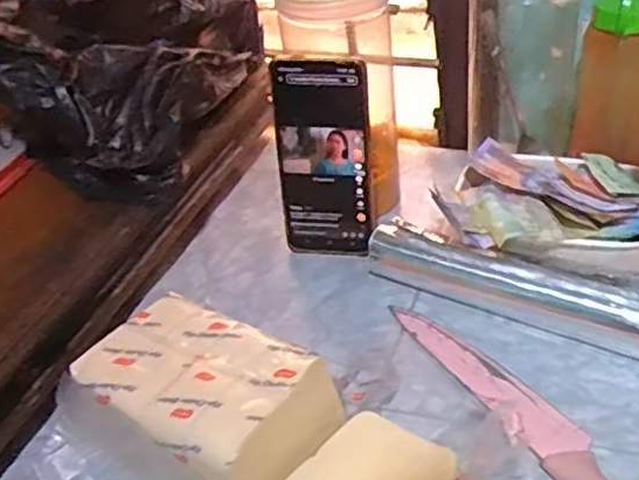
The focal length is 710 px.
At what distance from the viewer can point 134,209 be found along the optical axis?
1.893 feet

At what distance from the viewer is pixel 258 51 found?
72.8 centimetres

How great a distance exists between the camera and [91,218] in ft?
1.940

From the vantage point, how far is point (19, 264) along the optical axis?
1.783 feet

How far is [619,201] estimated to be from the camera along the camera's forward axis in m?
0.529

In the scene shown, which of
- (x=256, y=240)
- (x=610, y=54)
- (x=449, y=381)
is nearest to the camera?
(x=449, y=381)

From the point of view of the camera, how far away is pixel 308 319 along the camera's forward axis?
57.1cm

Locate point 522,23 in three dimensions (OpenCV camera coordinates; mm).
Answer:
(188, -199, 635)

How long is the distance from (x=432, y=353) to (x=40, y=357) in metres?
0.270

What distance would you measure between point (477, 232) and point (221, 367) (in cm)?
22.0

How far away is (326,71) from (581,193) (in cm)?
22.3

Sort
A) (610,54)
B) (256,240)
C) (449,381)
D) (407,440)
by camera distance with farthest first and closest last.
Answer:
1. (256,240)
2. (610,54)
3. (449,381)
4. (407,440)

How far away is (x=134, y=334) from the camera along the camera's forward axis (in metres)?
0.472

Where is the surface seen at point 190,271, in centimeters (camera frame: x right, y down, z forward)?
(-11.0, 2.8, 63.9)

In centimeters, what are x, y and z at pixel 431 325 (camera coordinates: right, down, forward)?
(8.8, 6.6, 54.1)

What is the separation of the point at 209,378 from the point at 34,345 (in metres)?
0.137

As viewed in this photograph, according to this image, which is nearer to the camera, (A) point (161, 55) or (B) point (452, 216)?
(B) point (452, 216)

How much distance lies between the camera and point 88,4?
64.1 centimetres

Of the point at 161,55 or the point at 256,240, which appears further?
the point at 256,240

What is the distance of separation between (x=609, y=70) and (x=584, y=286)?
196 mm

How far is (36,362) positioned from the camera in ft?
1.636

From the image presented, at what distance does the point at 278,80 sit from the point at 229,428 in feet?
0.953
